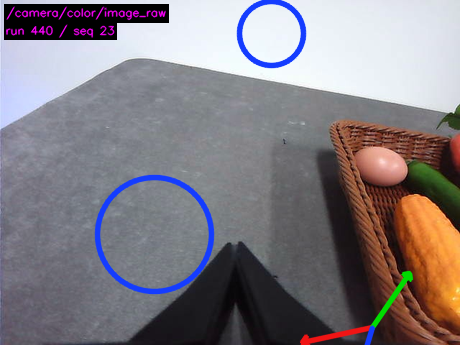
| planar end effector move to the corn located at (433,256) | 14.6 centimetres to the right, 7.2 centimetres down |
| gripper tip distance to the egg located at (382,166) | 31.4 centimetres |
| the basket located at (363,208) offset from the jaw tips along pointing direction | 13.5 centimetres |
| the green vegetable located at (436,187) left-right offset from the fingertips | 22.3 centimetres to the right |
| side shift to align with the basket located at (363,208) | 10.3 centimetres to the right |
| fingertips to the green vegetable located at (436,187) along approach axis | 23.3 centimetres |
